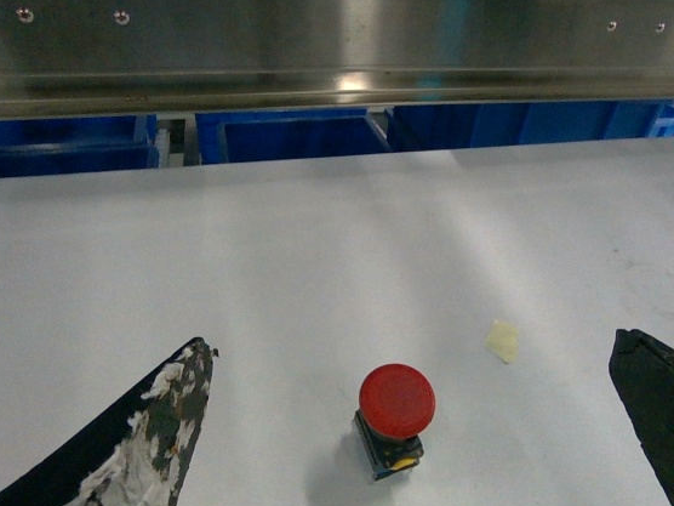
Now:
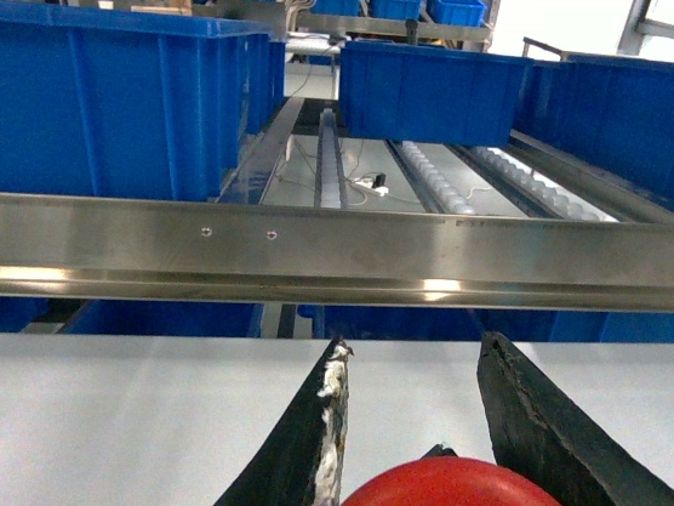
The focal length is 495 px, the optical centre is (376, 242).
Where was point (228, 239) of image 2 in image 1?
[60, 25]
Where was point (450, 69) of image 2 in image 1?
out of view
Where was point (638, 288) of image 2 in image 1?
[560, 73]
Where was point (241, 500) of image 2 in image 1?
on the gripper
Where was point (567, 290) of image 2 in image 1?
[488, 79]
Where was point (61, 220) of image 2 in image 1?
out of view
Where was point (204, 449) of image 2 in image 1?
[89, 290]
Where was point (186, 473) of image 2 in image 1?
[70, 317]
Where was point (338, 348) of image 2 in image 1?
on the gripper
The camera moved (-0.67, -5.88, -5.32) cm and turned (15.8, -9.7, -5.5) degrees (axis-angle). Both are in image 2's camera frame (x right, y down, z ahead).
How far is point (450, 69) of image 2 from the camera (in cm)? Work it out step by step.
Same point in image 1: out of view, so can't triangulate
Depth ≈ 86.1 cm
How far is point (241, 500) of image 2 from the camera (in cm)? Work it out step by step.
Same point in image 1: it moves with the camera, so can't triangulate
Depth ≈ 6.2 cm
